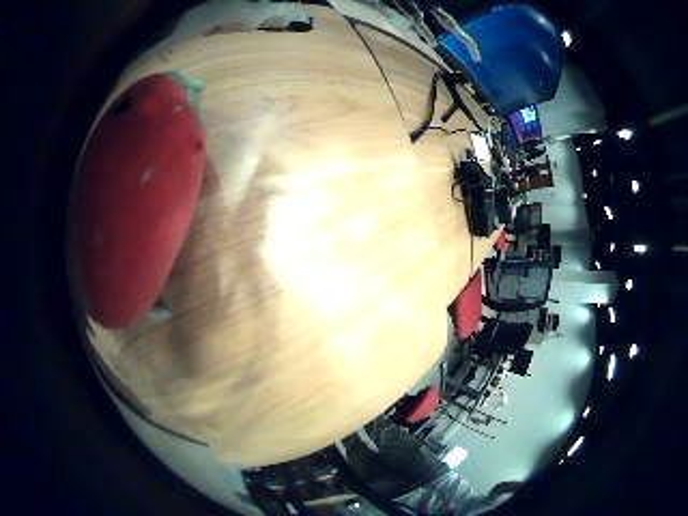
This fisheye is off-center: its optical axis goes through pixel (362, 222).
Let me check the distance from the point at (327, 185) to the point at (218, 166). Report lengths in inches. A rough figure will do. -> 3 in
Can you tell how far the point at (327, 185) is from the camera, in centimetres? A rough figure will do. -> 13 cm
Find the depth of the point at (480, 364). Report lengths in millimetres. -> 1741 mm
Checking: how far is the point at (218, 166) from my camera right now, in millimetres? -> 84 mm
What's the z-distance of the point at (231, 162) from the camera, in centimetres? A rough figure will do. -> 9 cm
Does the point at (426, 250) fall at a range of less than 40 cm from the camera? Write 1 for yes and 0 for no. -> 1
